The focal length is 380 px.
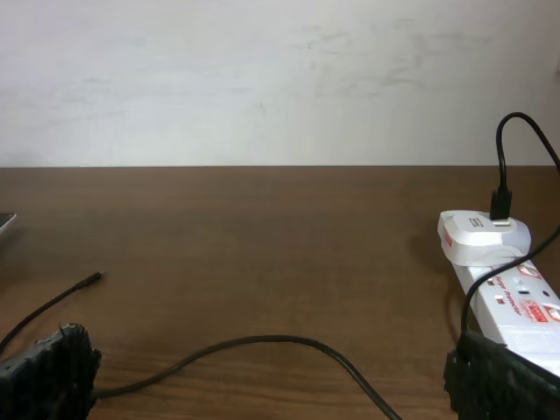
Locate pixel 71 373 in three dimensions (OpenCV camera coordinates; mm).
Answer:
(-47, 37, 84)

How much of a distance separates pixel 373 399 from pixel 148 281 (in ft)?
0.79

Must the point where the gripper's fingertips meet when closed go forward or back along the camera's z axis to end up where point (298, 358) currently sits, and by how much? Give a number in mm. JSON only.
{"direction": "forward", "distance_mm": 200}

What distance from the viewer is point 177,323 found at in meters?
0.33

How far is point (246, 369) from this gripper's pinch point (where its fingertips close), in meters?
0.21

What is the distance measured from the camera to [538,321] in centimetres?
28.3

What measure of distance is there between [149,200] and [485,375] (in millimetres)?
520

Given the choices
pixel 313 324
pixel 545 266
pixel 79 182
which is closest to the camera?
pixel 313 324

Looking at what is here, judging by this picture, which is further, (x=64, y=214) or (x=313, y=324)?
(x=64, y=214)

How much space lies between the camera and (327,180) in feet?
1.88

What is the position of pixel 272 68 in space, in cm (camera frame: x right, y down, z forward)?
(-1.1, -20.8, 55.5)

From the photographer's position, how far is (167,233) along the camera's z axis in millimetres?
463

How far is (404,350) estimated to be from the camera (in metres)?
0.30

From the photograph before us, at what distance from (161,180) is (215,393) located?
1.312 ft

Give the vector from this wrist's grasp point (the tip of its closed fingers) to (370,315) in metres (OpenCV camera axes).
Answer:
(0.080, 0.058, 0.237)

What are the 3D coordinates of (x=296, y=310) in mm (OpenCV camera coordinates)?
(15, 91, 341)

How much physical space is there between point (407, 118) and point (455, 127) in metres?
0.07

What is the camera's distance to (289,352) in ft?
0.99

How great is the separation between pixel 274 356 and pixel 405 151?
418 millimetres

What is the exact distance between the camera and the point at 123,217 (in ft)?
1.65

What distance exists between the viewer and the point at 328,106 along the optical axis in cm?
57.5

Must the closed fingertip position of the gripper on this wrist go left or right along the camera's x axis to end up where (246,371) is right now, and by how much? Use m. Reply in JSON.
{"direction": "left", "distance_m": 0.024}

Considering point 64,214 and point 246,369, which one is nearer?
point 246,369

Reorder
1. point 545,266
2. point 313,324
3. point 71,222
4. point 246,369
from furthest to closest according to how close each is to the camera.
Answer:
point 71,222
point 545,266
point 313,324
point 246,369

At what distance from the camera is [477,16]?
1.638 ft

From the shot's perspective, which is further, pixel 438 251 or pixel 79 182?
pixel 79 182

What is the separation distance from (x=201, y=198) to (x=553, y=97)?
0.52m
